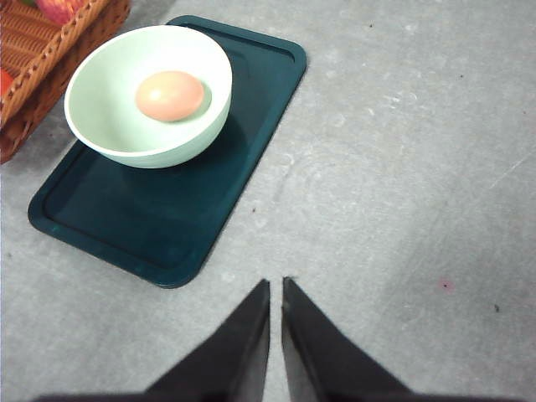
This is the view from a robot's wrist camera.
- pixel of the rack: Rack not visible.
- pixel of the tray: (244, 142)
